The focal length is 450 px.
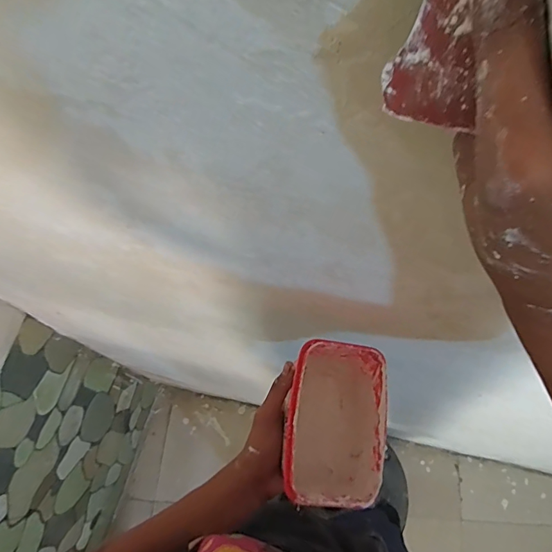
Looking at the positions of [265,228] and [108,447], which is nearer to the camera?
[265,228]

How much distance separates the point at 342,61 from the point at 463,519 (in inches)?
77.75

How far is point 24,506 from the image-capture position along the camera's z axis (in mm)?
1195

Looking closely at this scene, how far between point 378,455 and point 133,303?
49.6 cm

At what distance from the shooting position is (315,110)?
244 millimetres

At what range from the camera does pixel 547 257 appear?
0.486 feet

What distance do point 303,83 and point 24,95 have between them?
19.3 centimetres

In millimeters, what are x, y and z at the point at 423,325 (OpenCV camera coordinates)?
(177, 60, 517)

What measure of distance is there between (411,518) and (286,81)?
195.3 centimetres

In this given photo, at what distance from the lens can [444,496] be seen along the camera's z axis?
174.4cm

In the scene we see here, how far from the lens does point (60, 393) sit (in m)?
1.257

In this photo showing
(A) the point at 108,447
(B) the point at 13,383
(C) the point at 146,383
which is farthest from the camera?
(C) the point at 146,383

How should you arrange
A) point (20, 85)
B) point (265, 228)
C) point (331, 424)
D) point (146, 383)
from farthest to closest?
point (146, 383), point (331, 424), point (265, 228), point (20, 85)

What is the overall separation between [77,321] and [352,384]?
3.093 feet

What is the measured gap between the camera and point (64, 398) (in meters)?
1.288

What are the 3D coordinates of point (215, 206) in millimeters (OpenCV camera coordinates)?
(-49, -58, 380)

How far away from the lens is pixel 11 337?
1030 millimetres

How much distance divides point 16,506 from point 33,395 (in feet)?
0.911

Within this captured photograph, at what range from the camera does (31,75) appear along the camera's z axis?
287 mm

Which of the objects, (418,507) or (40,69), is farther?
(418,507)

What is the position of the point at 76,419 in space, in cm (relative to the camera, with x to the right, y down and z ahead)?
(-57.4, 41.9, 135.5)

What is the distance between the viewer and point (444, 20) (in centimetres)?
15.0

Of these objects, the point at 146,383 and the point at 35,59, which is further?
the point at 146,383
